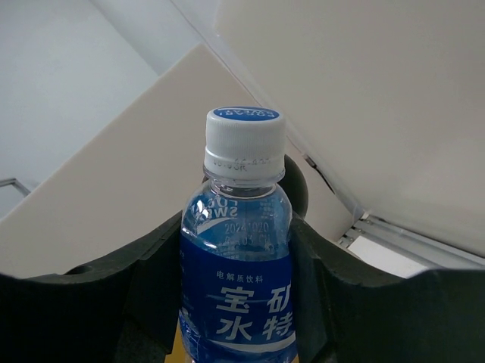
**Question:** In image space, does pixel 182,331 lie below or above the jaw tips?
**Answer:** below

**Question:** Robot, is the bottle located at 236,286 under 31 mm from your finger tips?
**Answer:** nope

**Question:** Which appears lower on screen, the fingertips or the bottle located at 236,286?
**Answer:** the bottle located at 236,286

